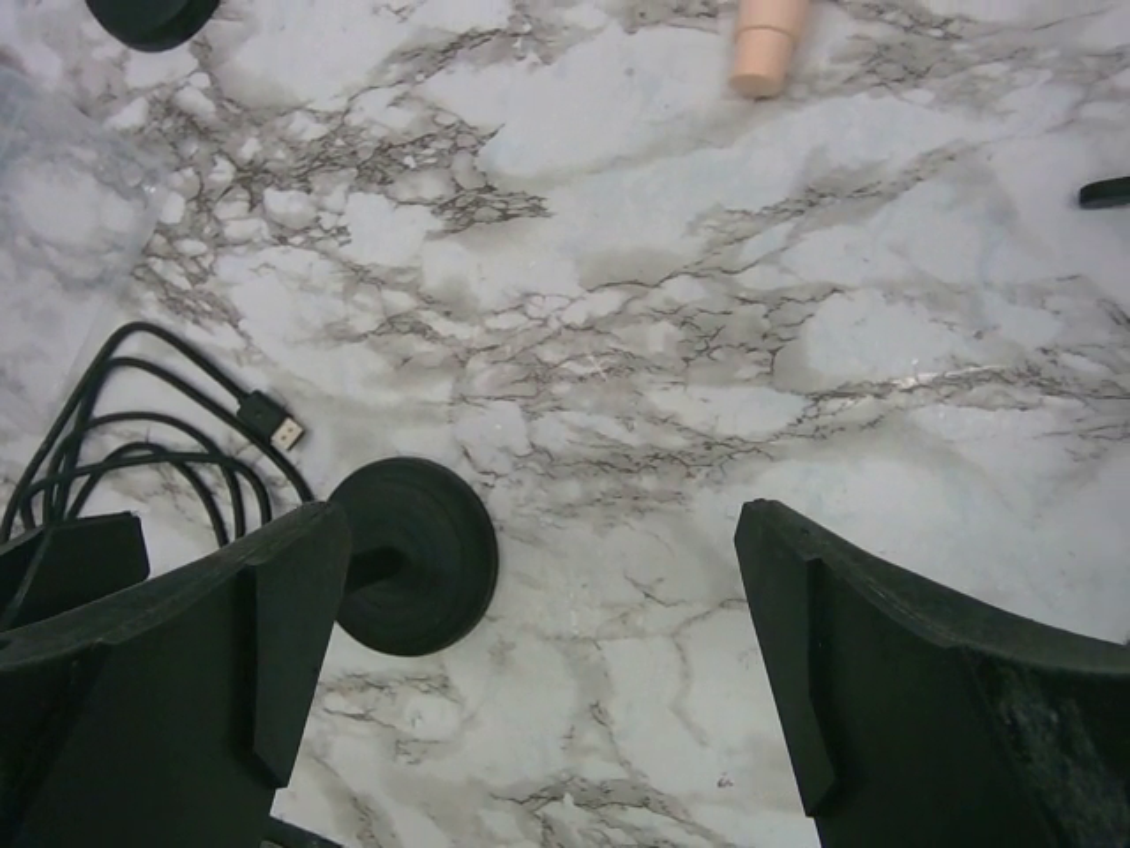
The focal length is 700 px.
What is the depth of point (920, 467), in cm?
31.5
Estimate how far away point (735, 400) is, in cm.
33.9
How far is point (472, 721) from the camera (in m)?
0.38
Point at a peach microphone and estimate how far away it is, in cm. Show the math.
Position in the image: (770, 45)
Edges: (735, 41), (793, 51)
Apparent span = sqrt((793 - 735)^2 + (51 - 41)^2) = 59 px
Actual span ≈ 2.6 cm
Distance = focal length * actual span / apparent span = 700 * 2.6 / 59 = 30.8 cm
